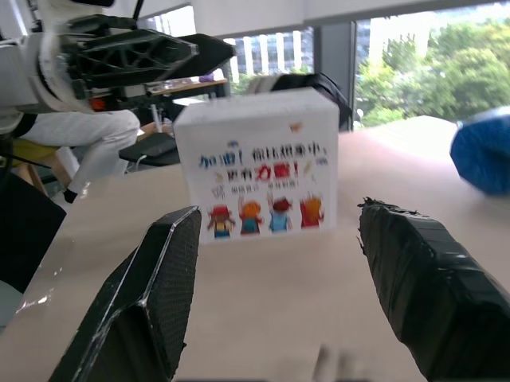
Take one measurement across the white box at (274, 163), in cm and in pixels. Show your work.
Actual size ≈ 15.6 cm
Opposite edges: (184, 173), (338, 157)
Size in the image = √((338 − 184)² + (173 − 157)²) = 155 px
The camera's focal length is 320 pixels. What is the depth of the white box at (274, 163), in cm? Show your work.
Distance = focal length × actual size ÷ size in the image = 320 × 15.6 ÷ 155 = 32.2 cm
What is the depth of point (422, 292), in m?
0.066
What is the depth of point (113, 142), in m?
1.038
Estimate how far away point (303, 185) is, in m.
0.331
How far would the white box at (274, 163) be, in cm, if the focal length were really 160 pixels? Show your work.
Distance = focal length × actual size ÷ size in the image = 160 × 15.6 ÷ 155 = 16.1 cm
